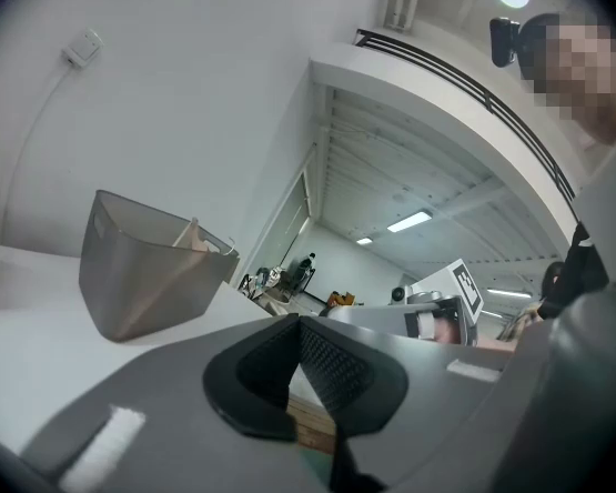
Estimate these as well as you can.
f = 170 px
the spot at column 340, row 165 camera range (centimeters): 260.9
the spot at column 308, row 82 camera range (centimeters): 105.3
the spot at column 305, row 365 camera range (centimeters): 10.0
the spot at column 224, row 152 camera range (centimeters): 79.7
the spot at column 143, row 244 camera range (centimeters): 18.8
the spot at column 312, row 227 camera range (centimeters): 486.5
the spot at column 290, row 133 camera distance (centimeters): 134.7
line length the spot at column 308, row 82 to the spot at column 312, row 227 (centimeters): 389.9
